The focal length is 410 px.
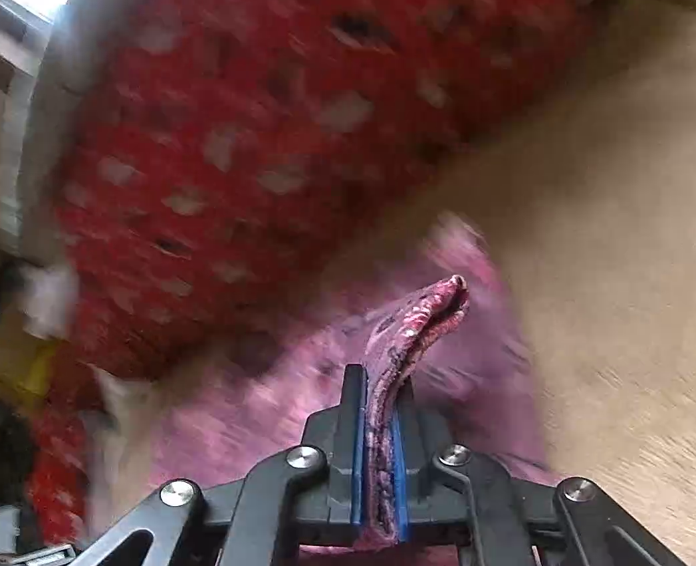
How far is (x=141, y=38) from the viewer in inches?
10.00

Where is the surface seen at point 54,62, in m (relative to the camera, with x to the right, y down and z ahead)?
(-0.258, -0.184, 0.246)

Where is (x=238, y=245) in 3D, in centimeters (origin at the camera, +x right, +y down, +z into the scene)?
(-11.6, -3.9, 42.3)

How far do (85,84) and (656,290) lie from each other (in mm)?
426

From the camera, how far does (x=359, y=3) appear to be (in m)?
0.237

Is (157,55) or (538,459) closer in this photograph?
(538,459)

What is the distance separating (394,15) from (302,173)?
16.0 cm

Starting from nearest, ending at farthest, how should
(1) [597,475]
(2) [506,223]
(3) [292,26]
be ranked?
(1) [597,475] < (2) [506,223] < (3) [292,26]

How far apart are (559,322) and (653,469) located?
0.258ft

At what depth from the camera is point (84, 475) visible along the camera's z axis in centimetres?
77.1

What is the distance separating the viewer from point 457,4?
0.755 ft

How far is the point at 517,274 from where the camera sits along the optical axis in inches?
7.60

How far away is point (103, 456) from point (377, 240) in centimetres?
76.0

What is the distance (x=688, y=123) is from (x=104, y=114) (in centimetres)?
43.5

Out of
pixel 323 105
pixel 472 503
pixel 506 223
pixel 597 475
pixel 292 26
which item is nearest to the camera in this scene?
pixel 472 503

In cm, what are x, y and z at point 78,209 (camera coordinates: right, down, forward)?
(-31.4, -8.1, 39.3)

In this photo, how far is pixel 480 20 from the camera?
236 mm

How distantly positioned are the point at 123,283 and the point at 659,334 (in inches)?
21.70

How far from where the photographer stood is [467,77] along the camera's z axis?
272mm

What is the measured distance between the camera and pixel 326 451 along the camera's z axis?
0.285ft

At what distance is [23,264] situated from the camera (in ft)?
2.734

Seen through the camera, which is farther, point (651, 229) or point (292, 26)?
point (292, 26)

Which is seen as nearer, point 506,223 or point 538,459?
point 538,459
